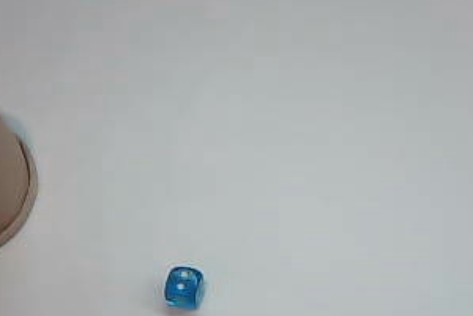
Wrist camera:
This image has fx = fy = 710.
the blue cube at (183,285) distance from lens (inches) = 10
